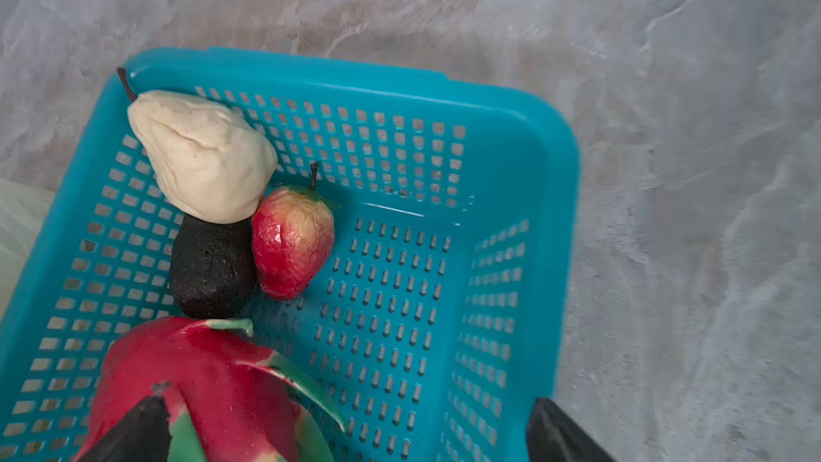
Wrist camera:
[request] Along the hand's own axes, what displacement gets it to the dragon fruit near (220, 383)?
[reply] Using the gripper's own axes, the move from the fingertips to the dragon fruit near (220, 383) is 6.6 centimeters to the left, 7.9 centimeters down and 6.9 centimeters forward.
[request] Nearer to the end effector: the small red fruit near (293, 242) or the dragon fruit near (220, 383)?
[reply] The dragon fruit — that one's closer.
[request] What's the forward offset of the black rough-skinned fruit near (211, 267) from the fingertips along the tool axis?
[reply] Still 13.3 centimeters.
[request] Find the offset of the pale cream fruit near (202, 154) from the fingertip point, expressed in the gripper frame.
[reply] Go 8.5 centimeters to the left, 0.5 centimeters up and 13.7 centimeters forward.
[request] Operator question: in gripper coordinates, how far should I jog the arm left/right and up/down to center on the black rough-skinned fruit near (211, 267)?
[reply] To line the gripper up with the black rough-skinned fruit near (211, 267) in its own frame, it should move 9.0 centimeters to the left and 6.3 centimeters down.
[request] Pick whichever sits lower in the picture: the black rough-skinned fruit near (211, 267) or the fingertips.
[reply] In the picture, the fingertips appear lower than the black rough-skinned fruit near (211, 267).
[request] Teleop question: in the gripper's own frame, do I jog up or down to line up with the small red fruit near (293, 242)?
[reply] In the tool frame, pointing straight at the small red fruit near (293, 242) requires the gripper to move down.
